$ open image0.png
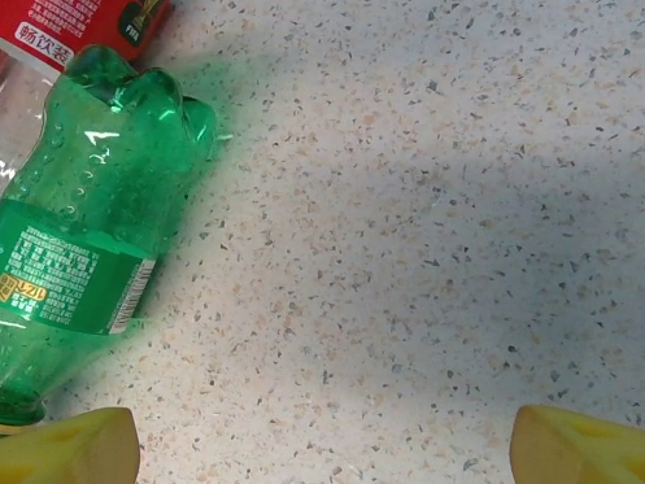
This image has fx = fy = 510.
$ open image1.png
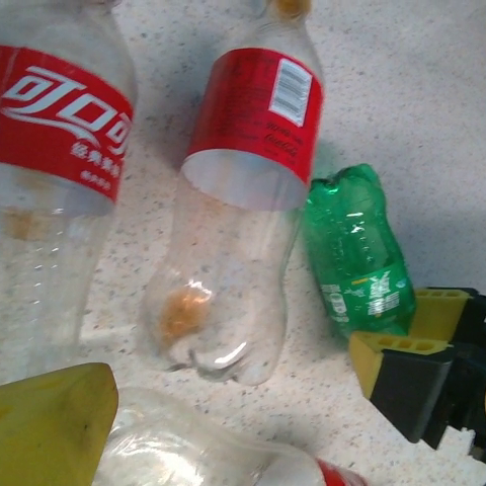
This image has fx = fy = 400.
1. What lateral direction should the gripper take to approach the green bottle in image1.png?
right
